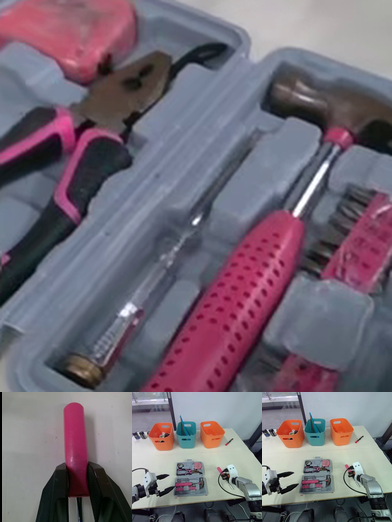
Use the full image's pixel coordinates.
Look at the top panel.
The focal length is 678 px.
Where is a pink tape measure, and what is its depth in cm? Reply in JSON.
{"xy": [65, 21], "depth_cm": 31.6}
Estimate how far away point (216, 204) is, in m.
0.255
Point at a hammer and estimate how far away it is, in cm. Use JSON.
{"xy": [235, 315], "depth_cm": 22.1}
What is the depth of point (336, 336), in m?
0.218
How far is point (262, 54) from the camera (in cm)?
34.2
